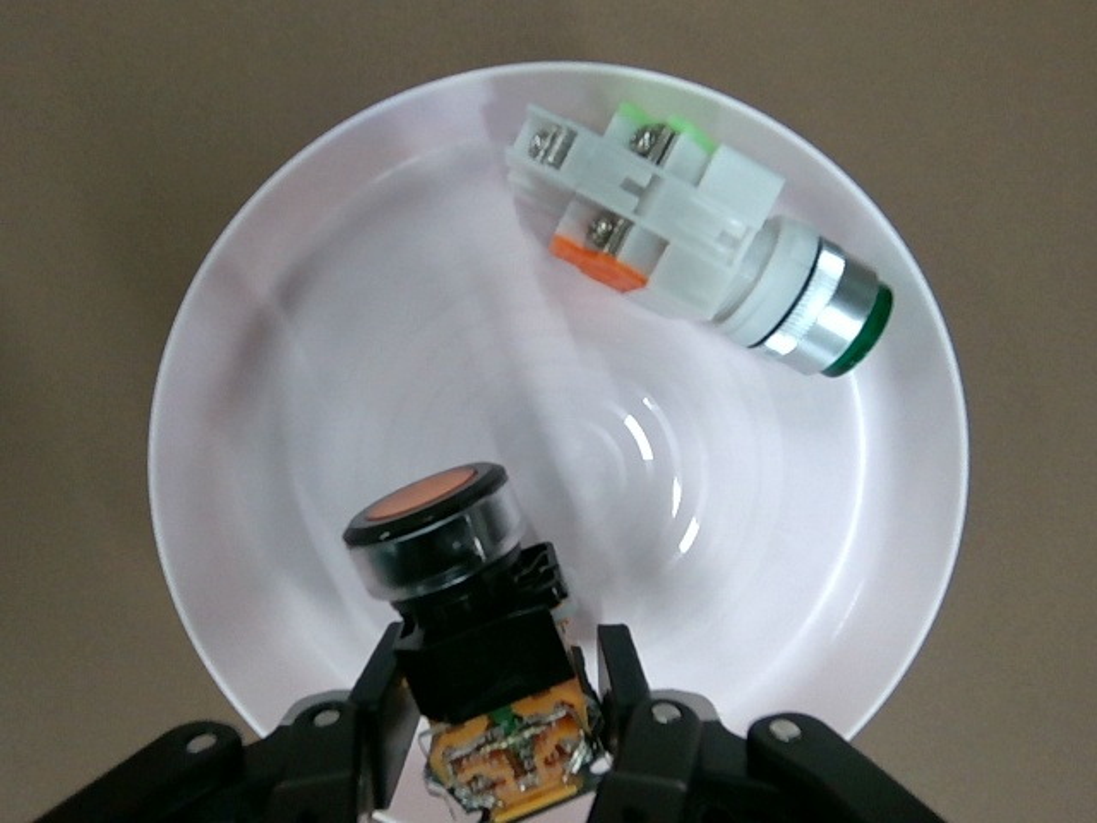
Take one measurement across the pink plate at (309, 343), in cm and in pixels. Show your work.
True size: about 17.7 cm
Edges: (155, 396), (964, 401)
Apparent size = sqrt((964 - 155)^2 + (401 - 396)^2) = 809 px
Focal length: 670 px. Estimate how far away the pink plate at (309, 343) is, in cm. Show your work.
Distance from the camera = focal length * true size / apparent size = 670 * 17.7 / 809 = 14.7 cm
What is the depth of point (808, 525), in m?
0.165
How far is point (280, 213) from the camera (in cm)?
14.1
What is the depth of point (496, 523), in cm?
12.9
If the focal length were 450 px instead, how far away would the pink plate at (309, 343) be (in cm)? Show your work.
Distance from the camera = focal length * true size / apparent size = 450 * 17.7 / 809 = 9.8 cm
